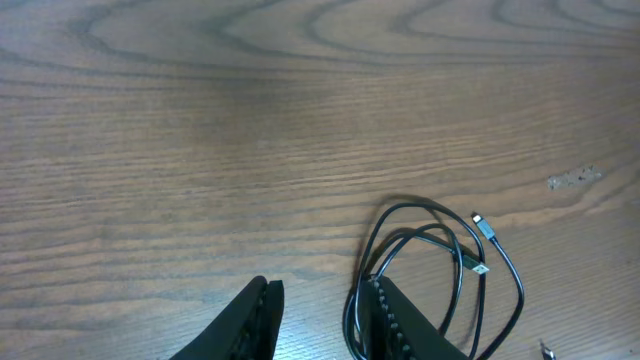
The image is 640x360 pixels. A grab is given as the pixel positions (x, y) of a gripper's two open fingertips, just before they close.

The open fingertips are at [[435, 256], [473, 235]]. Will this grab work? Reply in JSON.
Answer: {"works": true}

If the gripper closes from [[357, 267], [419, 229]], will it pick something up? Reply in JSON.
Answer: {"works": true}

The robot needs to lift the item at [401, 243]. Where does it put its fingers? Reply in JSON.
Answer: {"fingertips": [[371, 242], [398, 256]]}

